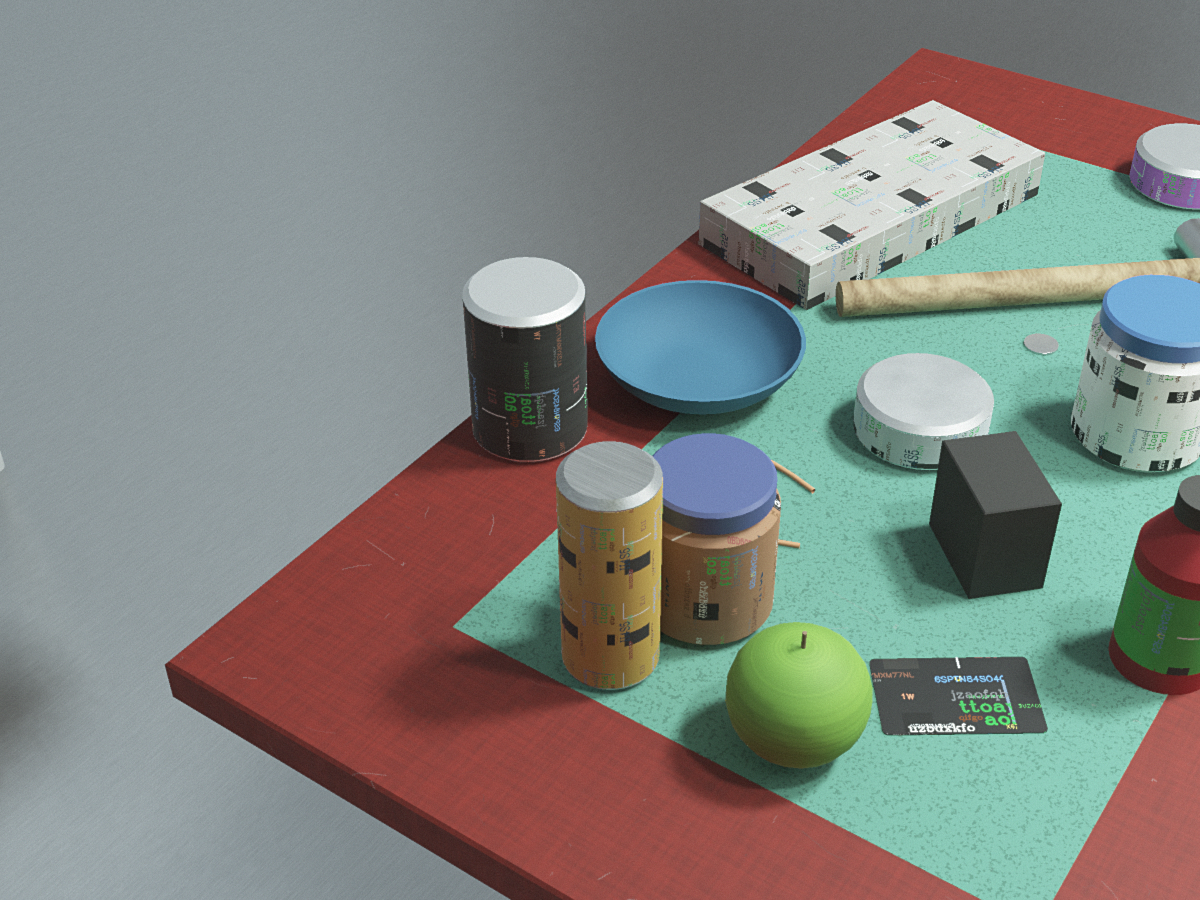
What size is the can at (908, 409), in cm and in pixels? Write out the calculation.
Real size ≈ 8.3 cm
Edge pixels: (855, 400), (989, 423)
Size in pixels = √((989 − 855)² + (423 − 400)²) = 136 px
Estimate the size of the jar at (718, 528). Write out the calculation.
Real size ≈ 11.3 cm
Edge pixels: (714, 434), (724, 642)
Size in pixels = √((724 − 714)² + (642 − 434)²) = 208 px
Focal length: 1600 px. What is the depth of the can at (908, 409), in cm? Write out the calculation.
Depth = focal length × real size ÷ size in pixels = 1600 × 8.3 ÷ 136 = 97.6 cm
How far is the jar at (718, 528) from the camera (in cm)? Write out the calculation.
Depth = focal length × real size ÷ size in pixels = 1600 × 11.3 ÷ 208 = 86.9 cm
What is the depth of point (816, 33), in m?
3.133
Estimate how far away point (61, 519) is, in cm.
203.4
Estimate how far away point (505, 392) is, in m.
0.970
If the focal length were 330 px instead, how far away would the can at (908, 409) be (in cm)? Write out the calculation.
Depth = focal length × real size ÷ size in pixels = 330 × 8.3 ÷ 136 = 20.1 cm
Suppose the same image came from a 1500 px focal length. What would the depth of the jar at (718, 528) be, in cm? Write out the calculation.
Depth = focal length × real size ÷ size in pixels = 1500 × 11.3 ÷ 208 = 81.5 cm
